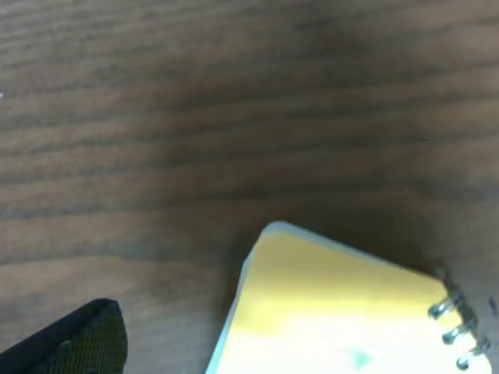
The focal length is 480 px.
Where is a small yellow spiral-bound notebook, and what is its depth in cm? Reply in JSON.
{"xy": [348, 346], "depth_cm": 14.3}
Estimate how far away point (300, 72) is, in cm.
17.4
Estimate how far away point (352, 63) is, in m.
0.174
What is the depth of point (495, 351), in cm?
15.9
